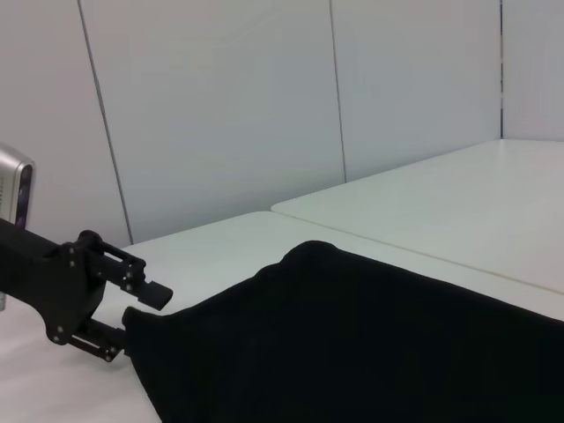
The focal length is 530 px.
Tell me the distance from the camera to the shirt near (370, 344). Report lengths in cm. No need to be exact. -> 41cm
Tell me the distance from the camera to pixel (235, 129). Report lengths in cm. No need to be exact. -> 84cm
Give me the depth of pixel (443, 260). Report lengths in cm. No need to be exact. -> 55cm
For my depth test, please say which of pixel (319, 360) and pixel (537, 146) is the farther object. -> pixel (537, 146)
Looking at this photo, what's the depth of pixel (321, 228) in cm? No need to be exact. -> 71cm
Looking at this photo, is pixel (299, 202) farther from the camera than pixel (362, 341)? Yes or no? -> yes
